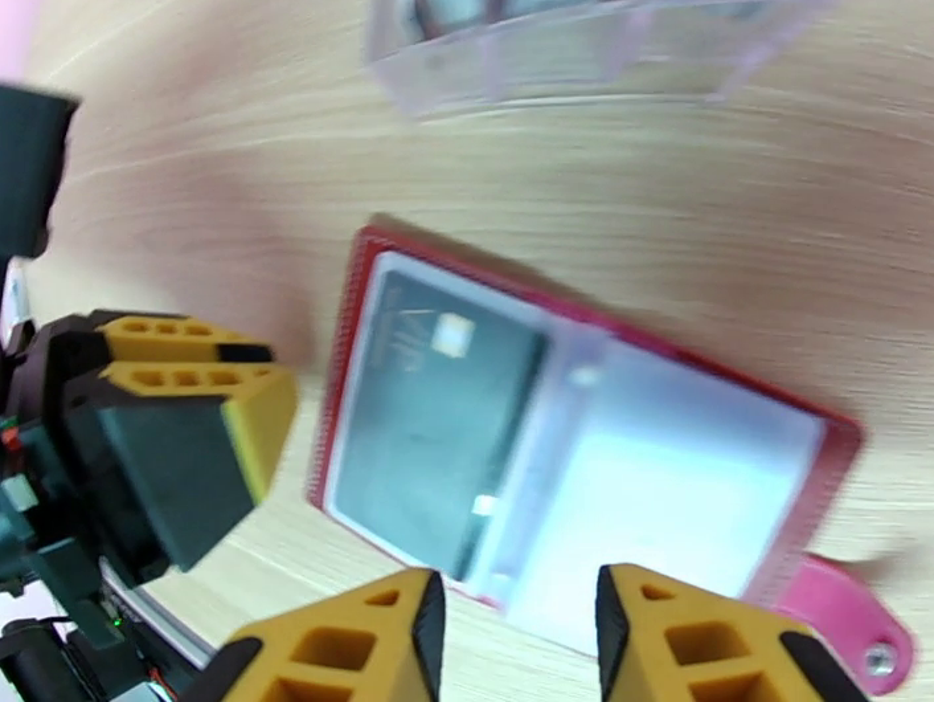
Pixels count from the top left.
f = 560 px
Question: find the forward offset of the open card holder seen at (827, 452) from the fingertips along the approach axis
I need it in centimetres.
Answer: 3.6 cm

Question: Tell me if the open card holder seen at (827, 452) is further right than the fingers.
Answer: yes

